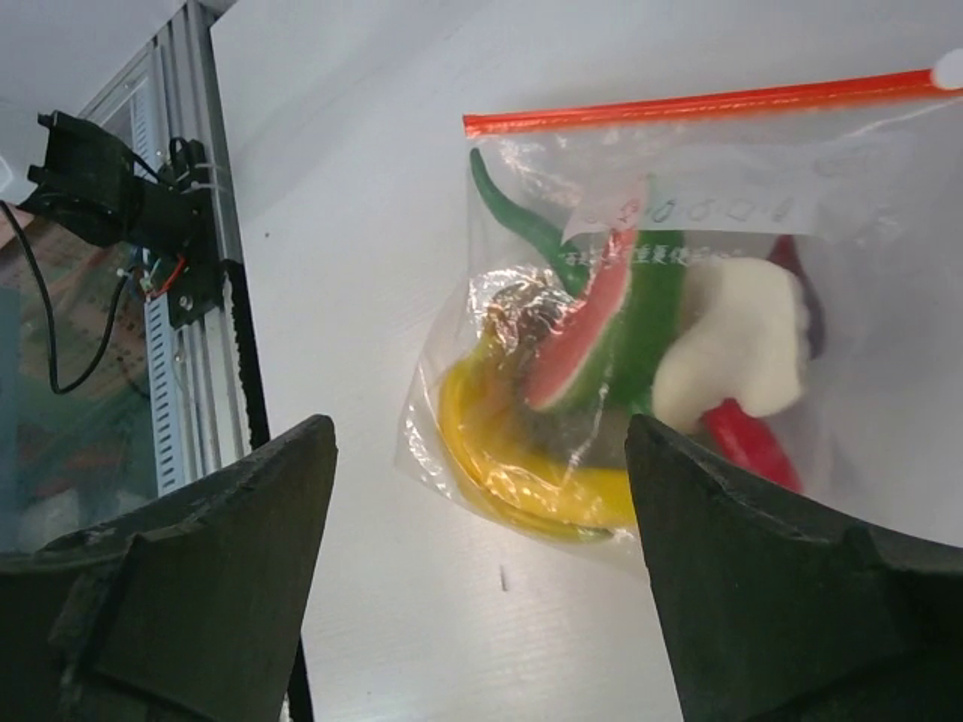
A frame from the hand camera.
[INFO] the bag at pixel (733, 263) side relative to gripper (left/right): right
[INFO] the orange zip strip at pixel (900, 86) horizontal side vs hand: right
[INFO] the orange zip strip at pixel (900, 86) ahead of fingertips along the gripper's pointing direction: 16.3 centimeters
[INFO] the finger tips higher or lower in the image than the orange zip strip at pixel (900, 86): lower
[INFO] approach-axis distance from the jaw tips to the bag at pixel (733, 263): 11.3 centimeters
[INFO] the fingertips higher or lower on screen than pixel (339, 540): higher
